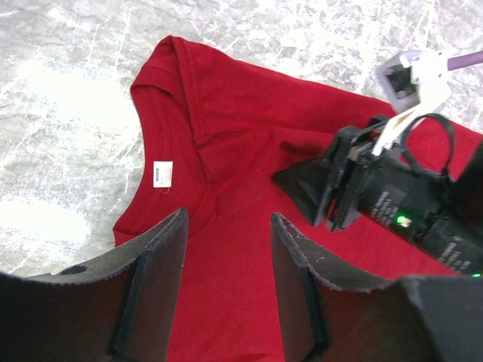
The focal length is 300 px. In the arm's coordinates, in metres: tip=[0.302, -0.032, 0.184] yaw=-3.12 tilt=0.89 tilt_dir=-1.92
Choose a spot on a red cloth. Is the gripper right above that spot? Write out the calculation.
Red cloth: at (232, 121)
Going straight down, the gripper lands at: (168, 188)
Gap right in the image ≈ 0.068 m
Gap up in the image ≈ 0.072 m
Image right, in the arm's axes = (cos(yaw), sin(yaw)) = (cos(-3.12), sin(-3.12)) = (-1.000, -0.022)
Image up, in the arm's axes = (-sin(yaw), cos(yaw)) = (0.022, -1.000)
Move = gap right · image right + gap up · image up = 0.068 · (-1.000, -0.022) + 0.072 · (0.022, -1.000) = (-0.066, -0.073) m
New position = tip + move = (0.302, -0.032) + (-0.066, -0.073) = (0.236, -0.105) m
Distance to move = √((-0.066)² + (-0.073)²) = 0.098 m
Lined up (within 0.02 m)? 0.098 ≥ 0.02, so no
